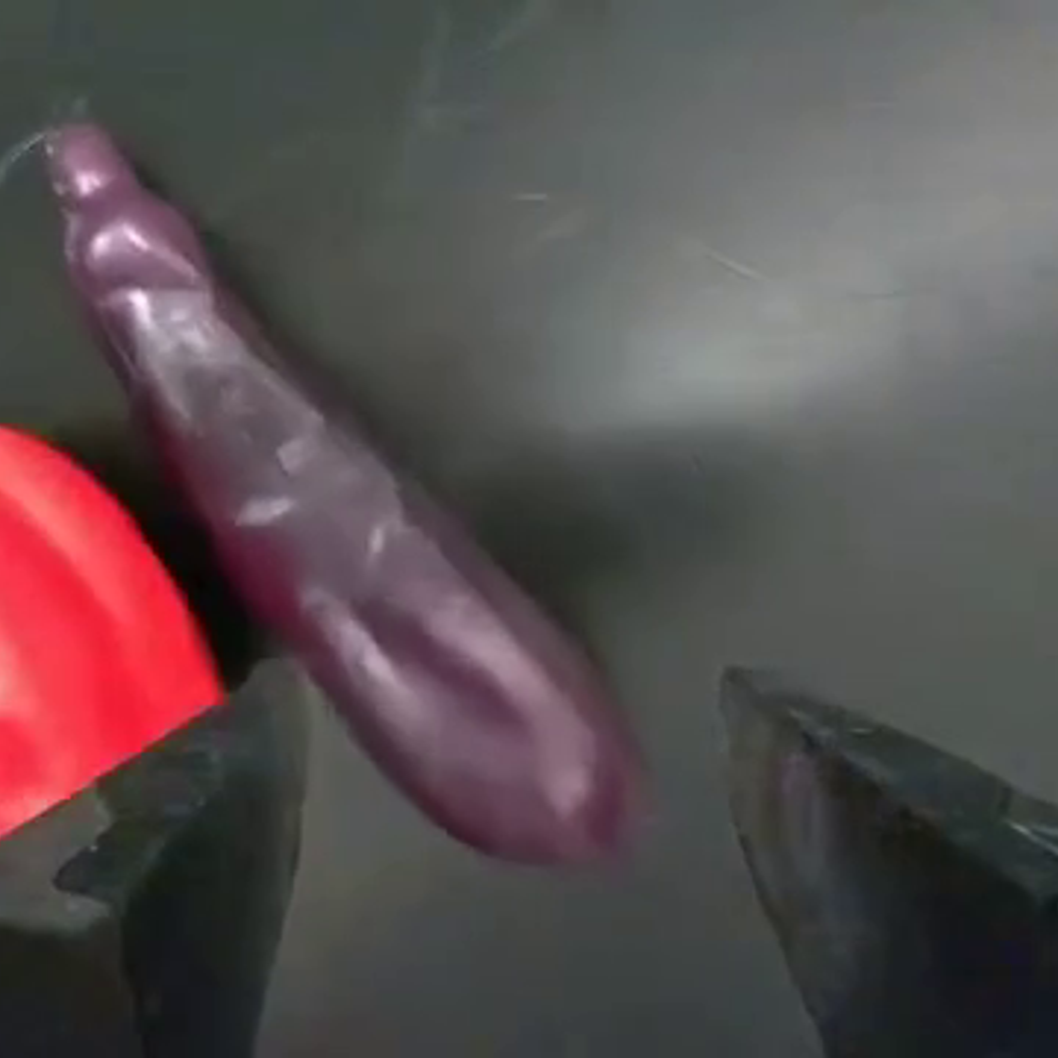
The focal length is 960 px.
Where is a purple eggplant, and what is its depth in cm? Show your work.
Position in the image: (339, 545)
Edge pixels: (232, 580), (375, 449)
Size in pixels = √((375 - 232)² + (580 - 449)²) = 194 px
True size ≈ 3.3 cm
Depth = focal length · true size / size in pixels = 960 · 3.3 / 194 = 16.3 cm
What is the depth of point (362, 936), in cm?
20.9
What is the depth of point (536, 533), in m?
0.19
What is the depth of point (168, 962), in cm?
6.5
